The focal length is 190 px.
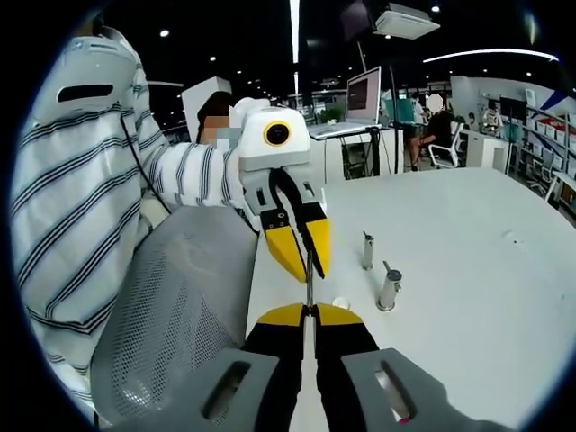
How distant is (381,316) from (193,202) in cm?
33.6

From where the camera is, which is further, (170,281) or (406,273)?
(406,273)

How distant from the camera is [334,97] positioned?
172.04 inches

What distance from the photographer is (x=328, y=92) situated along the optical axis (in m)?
4.304

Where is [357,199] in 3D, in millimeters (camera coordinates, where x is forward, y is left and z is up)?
(511, -160, 59)

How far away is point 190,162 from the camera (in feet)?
0.846

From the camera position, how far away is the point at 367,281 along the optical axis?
0.274 meters

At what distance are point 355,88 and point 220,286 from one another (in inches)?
36.74

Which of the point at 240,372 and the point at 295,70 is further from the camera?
the point at 295,70

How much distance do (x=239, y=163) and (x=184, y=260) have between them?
7.23 inches

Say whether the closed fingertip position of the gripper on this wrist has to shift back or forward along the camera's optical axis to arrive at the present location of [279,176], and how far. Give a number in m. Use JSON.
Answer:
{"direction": "forward", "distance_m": 0.081}

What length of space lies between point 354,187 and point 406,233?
271 mm

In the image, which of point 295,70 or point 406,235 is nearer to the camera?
point 406,235

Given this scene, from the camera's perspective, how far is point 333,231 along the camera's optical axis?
0.402 meters

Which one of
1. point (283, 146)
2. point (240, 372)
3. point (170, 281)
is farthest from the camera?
point (170, 281)

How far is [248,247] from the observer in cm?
39.6

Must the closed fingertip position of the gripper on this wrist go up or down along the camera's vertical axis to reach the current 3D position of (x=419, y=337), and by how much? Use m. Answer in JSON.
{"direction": "down", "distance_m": 0.085}

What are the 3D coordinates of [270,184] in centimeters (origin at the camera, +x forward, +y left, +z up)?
(19.1, 3.0, 3.7)

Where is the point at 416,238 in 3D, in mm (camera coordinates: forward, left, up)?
(331, -233, -35)

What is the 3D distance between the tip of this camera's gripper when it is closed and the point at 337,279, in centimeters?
17.6

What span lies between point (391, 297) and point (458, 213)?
0.350m

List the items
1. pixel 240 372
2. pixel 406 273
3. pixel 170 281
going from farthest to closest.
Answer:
pixel 406 273 > pixel 170 281 > pixel 240 372

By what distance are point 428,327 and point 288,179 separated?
0.257 meters

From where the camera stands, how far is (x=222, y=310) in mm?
266

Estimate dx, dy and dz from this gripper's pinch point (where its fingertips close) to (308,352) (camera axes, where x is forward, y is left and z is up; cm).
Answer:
(6.7, -0.6, -9.8)

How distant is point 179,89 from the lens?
305.8cm

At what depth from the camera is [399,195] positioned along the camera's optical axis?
0.491m
